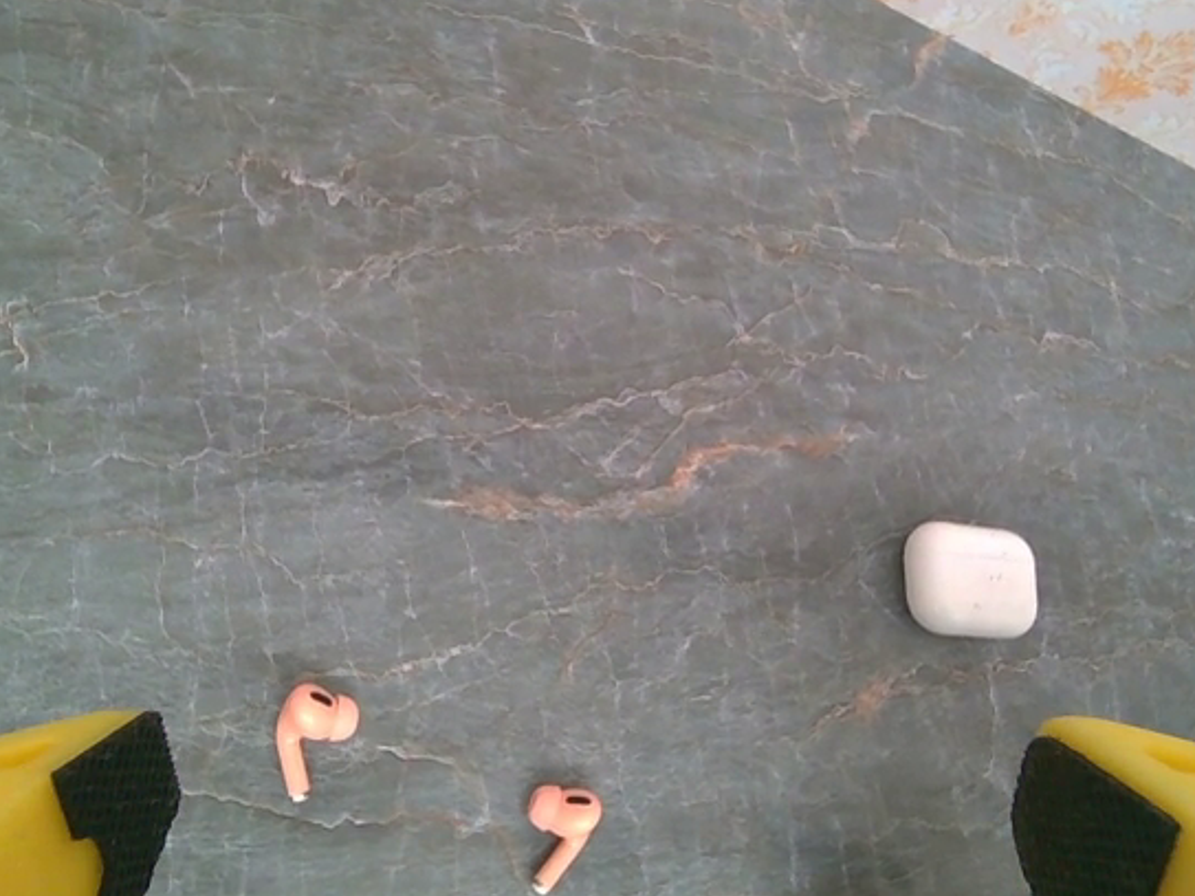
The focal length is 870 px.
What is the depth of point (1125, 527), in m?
0.407
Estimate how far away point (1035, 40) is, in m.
0.446
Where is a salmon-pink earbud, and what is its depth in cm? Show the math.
Location: (311, 725)
Opposite edges: (280, 768), (336, 694)
Span in the image = √((336 - 280)² + (768 - 694)²) = 93 px
True span ≈ 2.6 cm
Distance from the camera = focal length · true span / span in the image = 870 · 2.6 / 93 = 24.3 cm
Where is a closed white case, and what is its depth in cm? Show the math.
Location: (971, 577)
Opposite edges: (970, 525), (970, 635)
Span in the image = 635 - 525 = 110 px
True span ≈ 4.3 cm
Distance from the camera = focal length · true span / span in the image = 870 · 4.3 / 110 = 34.0 cm
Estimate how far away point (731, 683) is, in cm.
31.3
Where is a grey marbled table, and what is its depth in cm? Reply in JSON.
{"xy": [551, 236], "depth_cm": 33.4}
